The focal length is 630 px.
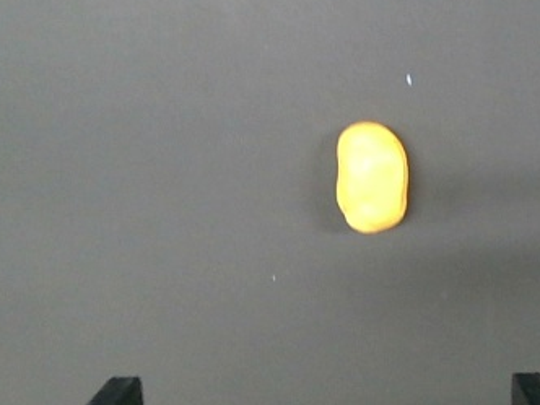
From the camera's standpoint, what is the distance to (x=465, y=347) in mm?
568

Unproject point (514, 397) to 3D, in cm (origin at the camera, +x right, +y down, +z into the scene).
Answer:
(5.6, 4.5, 13.9)

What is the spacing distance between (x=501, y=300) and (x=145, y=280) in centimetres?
32.4

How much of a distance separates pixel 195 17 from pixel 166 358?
31.1cm

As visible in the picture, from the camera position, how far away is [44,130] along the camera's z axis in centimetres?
57.6

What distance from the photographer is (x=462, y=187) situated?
1.759 feet

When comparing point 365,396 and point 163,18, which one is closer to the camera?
point 163,18

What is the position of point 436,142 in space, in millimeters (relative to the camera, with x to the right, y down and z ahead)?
(144, -52, 531)

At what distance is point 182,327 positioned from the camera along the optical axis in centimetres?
60.3

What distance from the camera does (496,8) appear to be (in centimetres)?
49.7

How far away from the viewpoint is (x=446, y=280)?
0.557 metres

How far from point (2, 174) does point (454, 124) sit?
39.7 cm

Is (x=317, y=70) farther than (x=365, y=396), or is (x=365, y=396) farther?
(x=365, y=396)

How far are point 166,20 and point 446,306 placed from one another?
349 millimetres

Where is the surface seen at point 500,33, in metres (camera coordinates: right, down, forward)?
(0.192, -0.142, 0.501)

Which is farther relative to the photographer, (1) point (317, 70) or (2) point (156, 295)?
(2) point (156, 295)

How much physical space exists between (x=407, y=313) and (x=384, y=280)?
0.124ft

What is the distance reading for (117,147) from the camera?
0.570 meters

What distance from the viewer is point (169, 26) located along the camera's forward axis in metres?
0.539

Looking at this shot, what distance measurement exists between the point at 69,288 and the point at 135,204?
4.06 inches

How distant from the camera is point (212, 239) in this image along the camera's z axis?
22.79 inches
